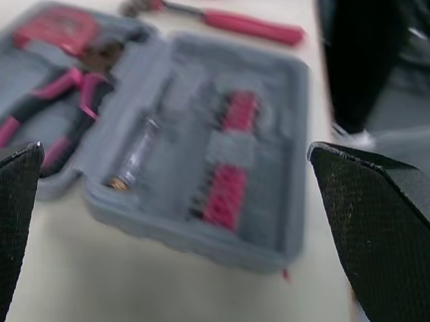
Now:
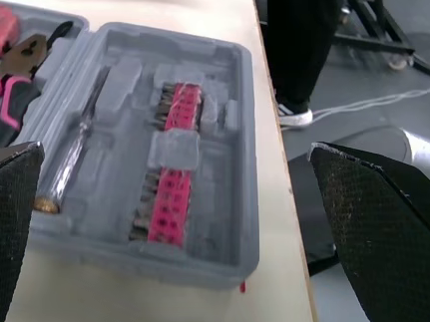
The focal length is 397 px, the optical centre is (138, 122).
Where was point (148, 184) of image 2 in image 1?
[205, 176]
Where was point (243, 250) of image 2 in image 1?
[289, 241]
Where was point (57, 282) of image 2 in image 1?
[123, 249]
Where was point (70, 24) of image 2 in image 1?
[140, 30]
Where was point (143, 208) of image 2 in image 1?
[200, 196]
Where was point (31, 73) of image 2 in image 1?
[106, 71]
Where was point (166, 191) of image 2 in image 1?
[221, 183]
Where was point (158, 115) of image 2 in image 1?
[217, 116]
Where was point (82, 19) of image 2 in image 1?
[152, 26]
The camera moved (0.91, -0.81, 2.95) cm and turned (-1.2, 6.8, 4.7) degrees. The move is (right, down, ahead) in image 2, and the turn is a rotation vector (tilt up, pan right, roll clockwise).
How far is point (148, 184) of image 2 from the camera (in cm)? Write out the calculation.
Match in image 1: (205, 176)
Lens distortion: small
Without the rotation = (205, 176) rotated by (1.2, -6.8, -4.7) degrees = (161, 163)
Shift in y = 163 - 184 = -21 px
Pixels from centre = 163 - 122 = 41 px
Depth = (focal length * move down - pixels from centre * move ahead) / shift = (397 * (-0.81) - 41 * 2.95) / (-21) = (-321.57 - 120.95) / (-21) = -442.52 / (-21) = 21.1 cm
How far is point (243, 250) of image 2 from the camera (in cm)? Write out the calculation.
Match in image 1: (289, 241)
Lens distortion: small
Without the rotation = (289, 241) rotated by (1.2, -6.8, -4.7) degrees = (245, 217)
Shift in y = 217 - 250 = -33 px
Pixels from centre = 217 - 122 = 95 px
Depth = (focal length * move down - pixels from centre * move ahead) / shift = (397 * (-0.81) - 95 * 2.95) / (-33) = (-321.57 - 280.25) / (-33) = -601.82 / (-33) = 18.2 cm
